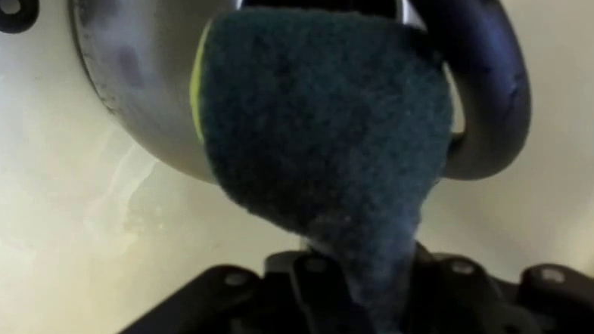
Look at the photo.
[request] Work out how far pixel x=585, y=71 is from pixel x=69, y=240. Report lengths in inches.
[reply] Around 13.5 inches, point to point.
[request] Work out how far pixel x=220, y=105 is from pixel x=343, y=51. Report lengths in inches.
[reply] Around 1.2 inches, point to point.
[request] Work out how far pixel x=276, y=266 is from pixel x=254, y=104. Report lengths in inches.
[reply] Around 1.6 inches, point to point.
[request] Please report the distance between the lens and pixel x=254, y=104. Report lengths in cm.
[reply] 13.2 centimeters, roughly.
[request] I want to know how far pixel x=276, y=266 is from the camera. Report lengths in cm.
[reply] I'd estimate 13.5 centimeters.
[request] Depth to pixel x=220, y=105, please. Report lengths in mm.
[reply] The camera is 133 millimeters from pixel x=220, y=105.
